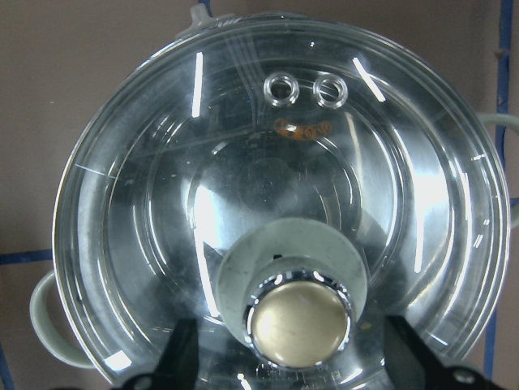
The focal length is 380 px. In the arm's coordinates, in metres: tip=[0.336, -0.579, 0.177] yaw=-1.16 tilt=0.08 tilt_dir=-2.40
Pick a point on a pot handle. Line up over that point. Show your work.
Pot handle: at (69, 353)
Going straight down, the gripper lands at: (288, 331)
Error right in the picture ≈ -0.124 m
Error up in the picture ≈ -0.043 m
Picture right, in the arm's axes = (cos(yaw), sin(yaw)) = (cos(-1.16), sin(-1.16)) = (0.399, -0.917)
Picture up, in the arm's axes = (-sin(yaw), cos(yaw)) = (0.917, 0.399)
Move = error right × picture right + error up × picture up = -0.124 × (0.399, -0.917) + (-0.043) × (0.917, 0.399) = (-0.089, 0.097) m
Goal = tip + move = (0.336, -0.579) + (-0.089, 0.097) = (0.247, -0.482) m
Length of the move = √((-0.089)² + 0.097²) = 0.132 m
Lined up to begin with (within 0.02 m)? 0.132 ≥ 0.02, so no
